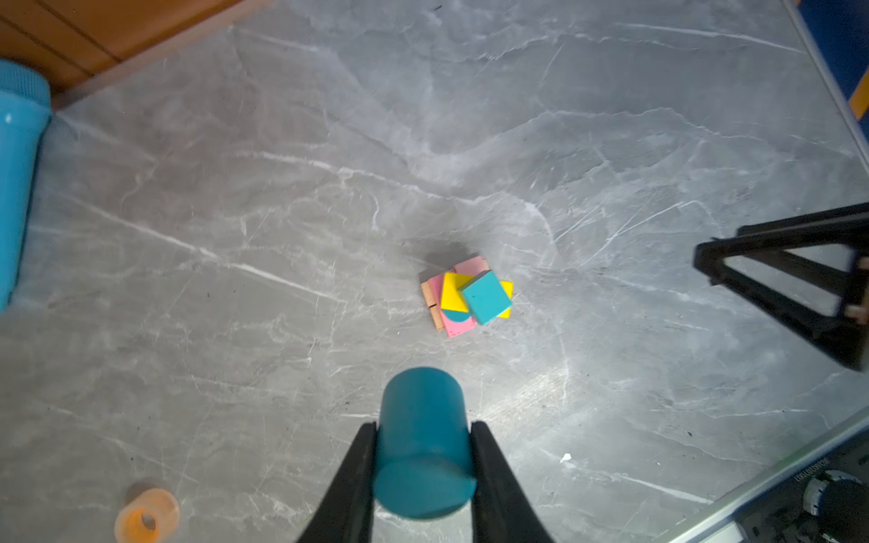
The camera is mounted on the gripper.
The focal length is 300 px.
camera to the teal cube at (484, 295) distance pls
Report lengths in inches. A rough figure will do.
9 inches
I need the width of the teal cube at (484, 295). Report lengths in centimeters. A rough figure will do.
3 centimeters
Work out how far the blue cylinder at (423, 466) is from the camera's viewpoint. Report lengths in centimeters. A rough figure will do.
8 centimeters
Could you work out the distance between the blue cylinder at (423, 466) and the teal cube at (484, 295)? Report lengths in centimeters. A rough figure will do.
17 centimeters
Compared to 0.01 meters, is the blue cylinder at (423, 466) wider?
yes
